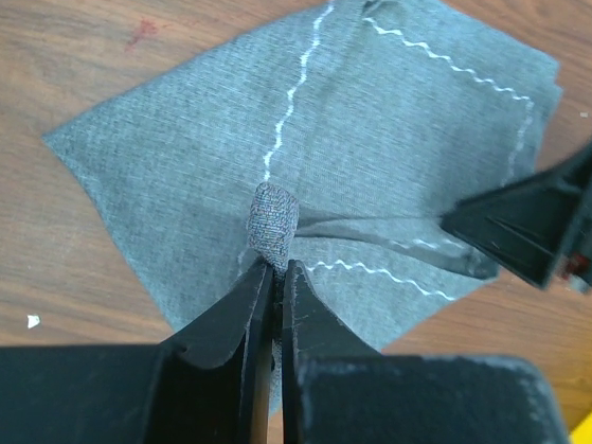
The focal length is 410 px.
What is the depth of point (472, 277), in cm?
32.8
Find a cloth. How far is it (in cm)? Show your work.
Location: (377, 103)
Endpoints: (264, 25), (409, 327)
Size in pixels = sqrt((409 - 264)^2 + (327 - 25)^2) = 335 px
True size ≈ 24.1 cm
Depth = focal length * true size / size in pixels = 410 * 24.1 / 335 = 29.5 cm
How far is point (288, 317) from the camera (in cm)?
9.2
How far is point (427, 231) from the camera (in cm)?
31.9
